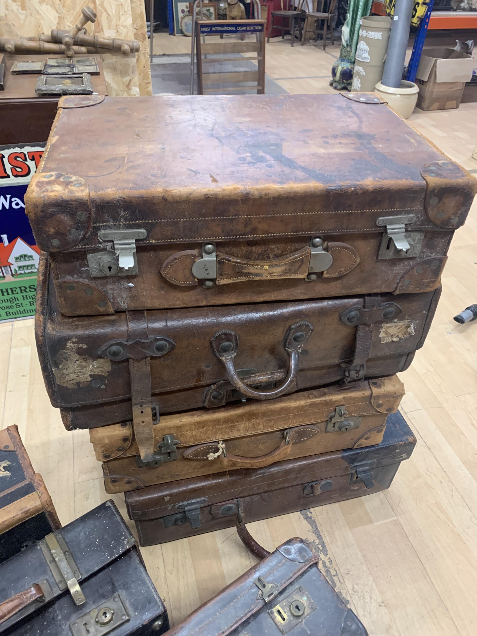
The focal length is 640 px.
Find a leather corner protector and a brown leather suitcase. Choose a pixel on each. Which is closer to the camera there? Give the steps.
Leather corner protector: at (58, 210), depth ≈ 94.7 cm
Brown leather suitcase: at (217, 351), depth ≈ 111.4 cm
Depths: 94.7 < 111.4
Answer: leather corner protector
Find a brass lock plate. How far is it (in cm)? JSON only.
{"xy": [292, 610], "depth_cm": 106.6}
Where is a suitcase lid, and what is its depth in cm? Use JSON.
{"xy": [255, 418], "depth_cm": 123.3}
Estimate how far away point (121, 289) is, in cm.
104.0
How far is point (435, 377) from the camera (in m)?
1.82
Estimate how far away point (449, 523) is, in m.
1.45
